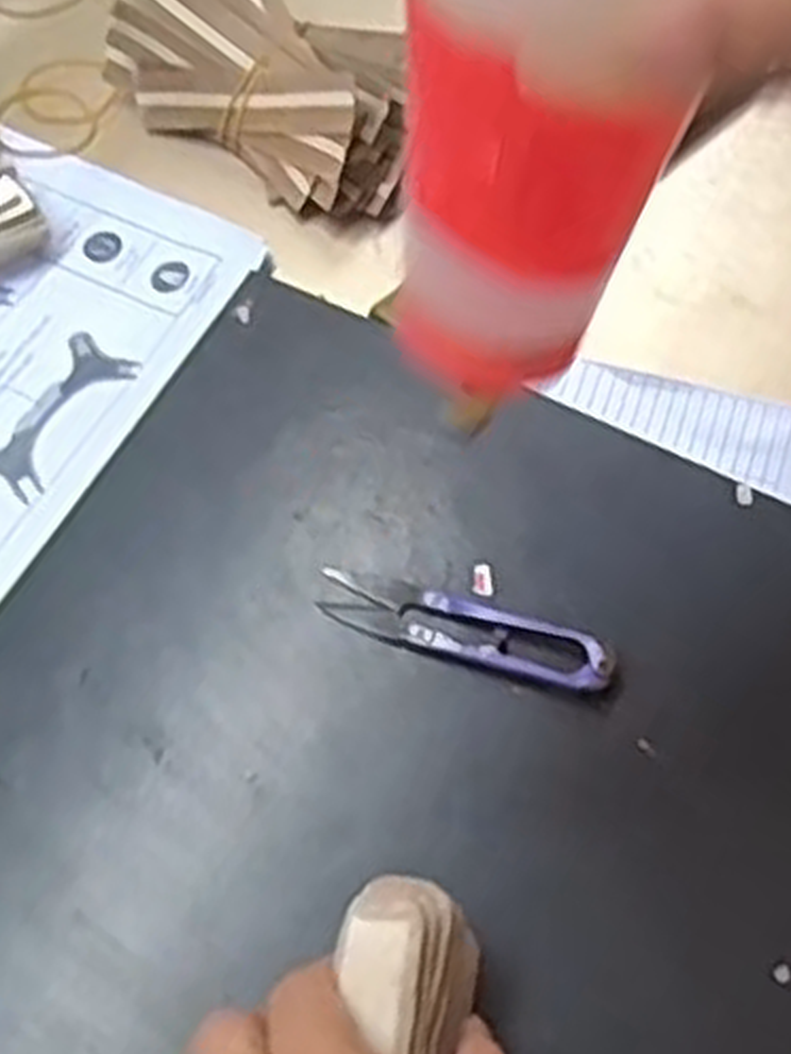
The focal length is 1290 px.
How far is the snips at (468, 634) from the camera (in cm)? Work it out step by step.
Edges: (324, 582), (617, 670)
Physical size ≈ 10.2 cm
Apparent size = sqrt((617 - 324)^2 + (670 - 582)^2) = 306 px
Distance = focal length * physical size / apparent size = 1290 * 10.2 / 306 = 43.0 cm
